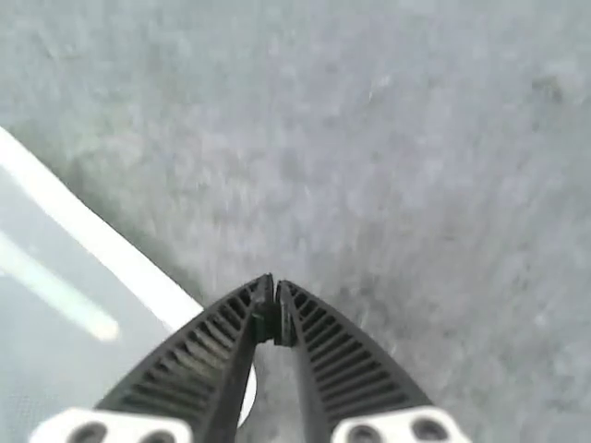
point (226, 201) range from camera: 25.3 cm
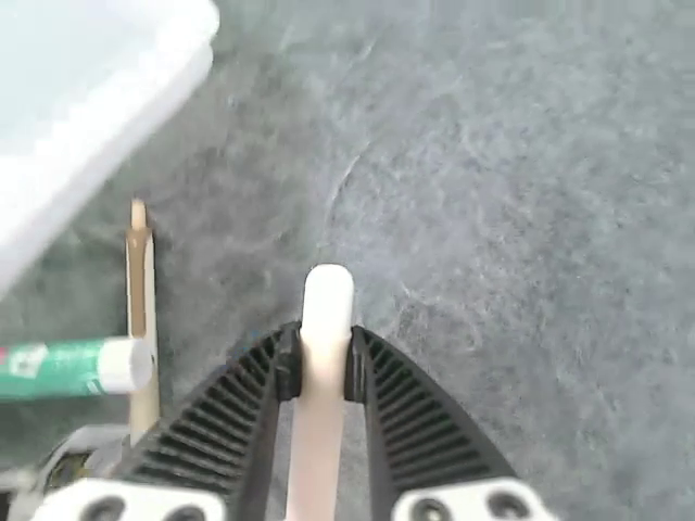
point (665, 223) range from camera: 27.1 cm
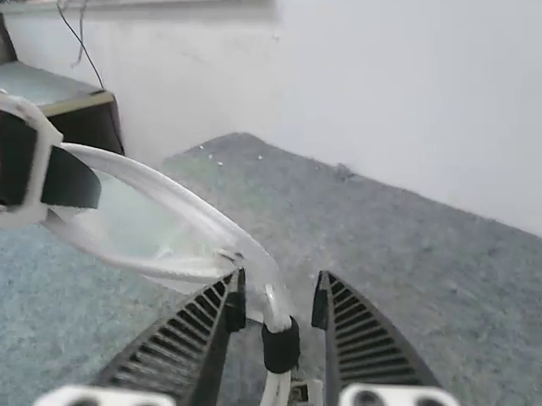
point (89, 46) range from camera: 110.9 cm
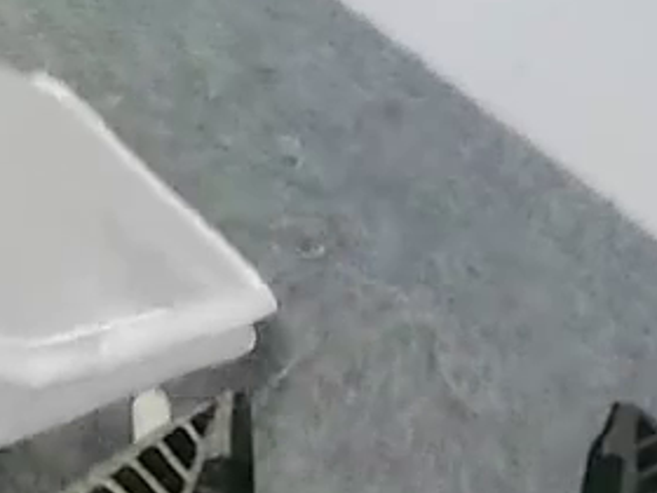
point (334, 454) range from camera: 33.8 cm
